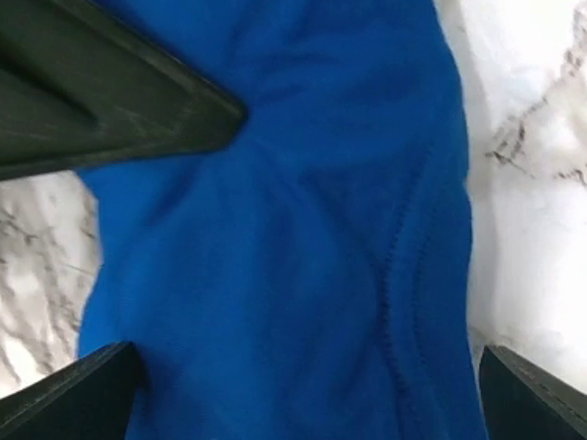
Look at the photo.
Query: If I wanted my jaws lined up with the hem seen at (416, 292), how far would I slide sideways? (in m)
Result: 0.028 m right
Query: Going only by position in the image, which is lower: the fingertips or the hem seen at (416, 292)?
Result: the fingertips
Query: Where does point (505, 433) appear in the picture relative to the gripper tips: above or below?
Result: below
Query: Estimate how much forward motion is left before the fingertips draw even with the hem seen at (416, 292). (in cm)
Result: about 2.0 cm
